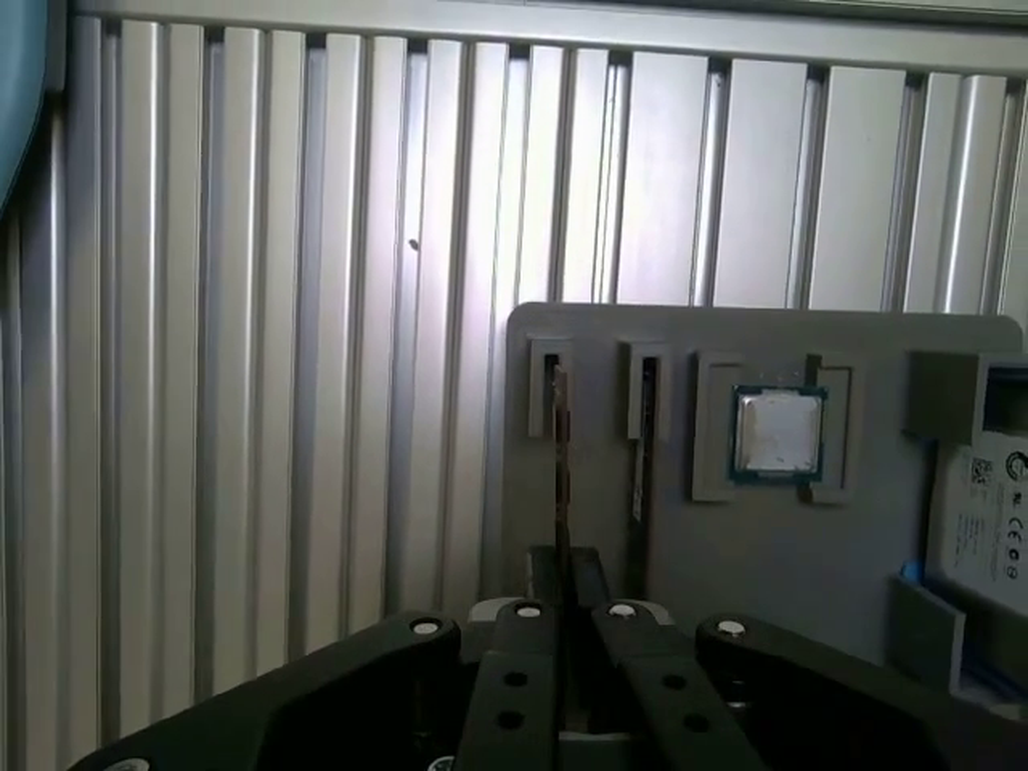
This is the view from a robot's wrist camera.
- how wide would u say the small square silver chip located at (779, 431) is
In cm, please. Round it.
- Somewhere near 4 centimetres.
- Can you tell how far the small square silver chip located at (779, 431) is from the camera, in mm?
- Approximately 241 millimetres.
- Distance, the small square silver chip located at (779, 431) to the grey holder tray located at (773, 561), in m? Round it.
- They're about 0.06 metres apart.
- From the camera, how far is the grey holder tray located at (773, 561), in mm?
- The depth is 258 millimetres.
